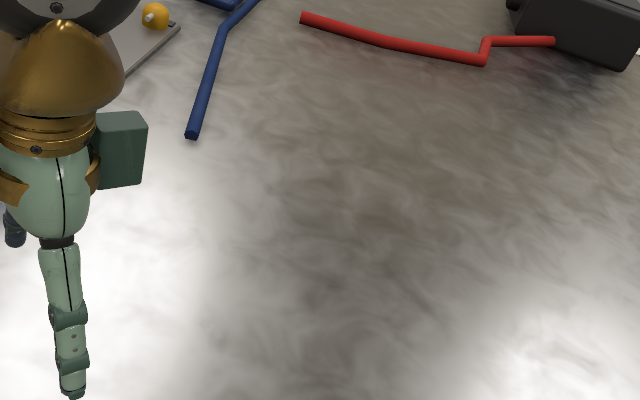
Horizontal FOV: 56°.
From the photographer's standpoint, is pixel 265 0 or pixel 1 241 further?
pixel 265 0

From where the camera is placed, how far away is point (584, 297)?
2.131ft

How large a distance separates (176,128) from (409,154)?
0.978 feet

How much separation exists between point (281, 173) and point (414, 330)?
234mm

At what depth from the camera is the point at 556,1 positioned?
1.267 meters

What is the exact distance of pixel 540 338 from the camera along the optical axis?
578 mm

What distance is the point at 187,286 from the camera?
19.87 inches

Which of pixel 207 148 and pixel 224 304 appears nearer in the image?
pixel 224 304

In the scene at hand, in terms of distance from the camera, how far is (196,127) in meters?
0.674

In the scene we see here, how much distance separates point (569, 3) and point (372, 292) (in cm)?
98.2

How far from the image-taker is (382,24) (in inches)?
45.38

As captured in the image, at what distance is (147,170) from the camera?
61.0 centimetres

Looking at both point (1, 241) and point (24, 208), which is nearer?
point (24, 208)

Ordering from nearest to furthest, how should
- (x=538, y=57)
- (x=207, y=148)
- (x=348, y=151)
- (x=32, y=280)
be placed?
(x=32, y=280) → (x=207, y=148) → (x=348, y=151) → (x=538, y=57)

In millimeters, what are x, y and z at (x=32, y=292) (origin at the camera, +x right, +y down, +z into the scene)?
(-217, 70, 457)

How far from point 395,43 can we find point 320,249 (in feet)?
1.880

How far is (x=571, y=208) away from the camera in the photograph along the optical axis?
2.611 ft

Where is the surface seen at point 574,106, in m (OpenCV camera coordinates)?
(0.462, -0.170, 1.098)

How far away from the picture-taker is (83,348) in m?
0.258

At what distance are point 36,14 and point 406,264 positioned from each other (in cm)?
47.8

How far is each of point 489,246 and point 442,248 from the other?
64 mm

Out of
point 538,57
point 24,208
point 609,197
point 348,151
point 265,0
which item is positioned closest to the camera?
point 24,208

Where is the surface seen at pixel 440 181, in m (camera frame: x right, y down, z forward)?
(0.150, -0.023, 0.755)
